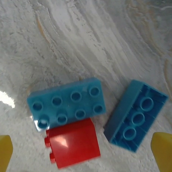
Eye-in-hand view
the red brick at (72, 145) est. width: 1.5 in
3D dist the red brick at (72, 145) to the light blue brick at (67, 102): 1.4 in
